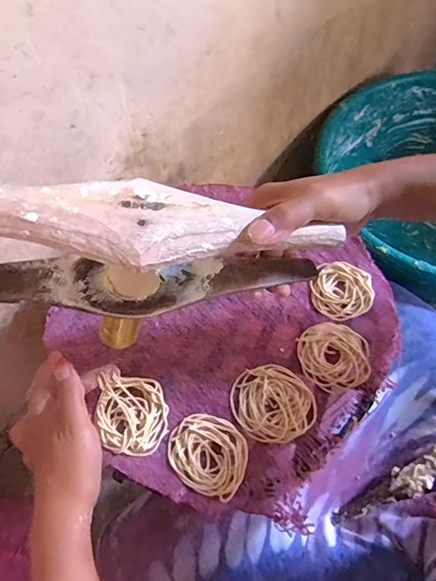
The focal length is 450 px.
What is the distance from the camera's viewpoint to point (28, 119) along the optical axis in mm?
396

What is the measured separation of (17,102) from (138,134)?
0.472 feet

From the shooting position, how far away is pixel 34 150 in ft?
1.376

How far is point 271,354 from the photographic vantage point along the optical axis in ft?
1.510

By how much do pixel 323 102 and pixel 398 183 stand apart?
478mm

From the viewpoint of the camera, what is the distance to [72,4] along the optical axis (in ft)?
1.192

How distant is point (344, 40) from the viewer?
66.8 cm

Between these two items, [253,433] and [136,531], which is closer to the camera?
[253,433]

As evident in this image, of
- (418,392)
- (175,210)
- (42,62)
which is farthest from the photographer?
(418,392)

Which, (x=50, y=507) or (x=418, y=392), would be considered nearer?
(x=50, y=507)

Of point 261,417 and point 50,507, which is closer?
point 50,507

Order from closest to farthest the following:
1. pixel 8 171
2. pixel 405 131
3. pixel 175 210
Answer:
pixel 175 210 < pixel 8 171 < pixel 405 131

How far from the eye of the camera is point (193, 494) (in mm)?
390

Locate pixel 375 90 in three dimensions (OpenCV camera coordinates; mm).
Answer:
(276, -349, 791)

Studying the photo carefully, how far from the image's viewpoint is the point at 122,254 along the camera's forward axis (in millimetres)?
270

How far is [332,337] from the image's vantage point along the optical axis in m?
0.459

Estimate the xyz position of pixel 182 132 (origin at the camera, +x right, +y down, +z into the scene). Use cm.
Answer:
(-4.3, -19.1, 54.7)

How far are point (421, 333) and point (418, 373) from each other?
0.059 metres

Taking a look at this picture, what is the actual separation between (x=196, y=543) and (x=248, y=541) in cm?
5.6

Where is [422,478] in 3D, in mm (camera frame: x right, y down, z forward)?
(217, 200, 480)

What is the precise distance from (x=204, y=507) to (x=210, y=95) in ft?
1.484

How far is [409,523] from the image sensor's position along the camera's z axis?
0.457 meters

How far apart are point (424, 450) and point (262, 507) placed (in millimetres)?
223
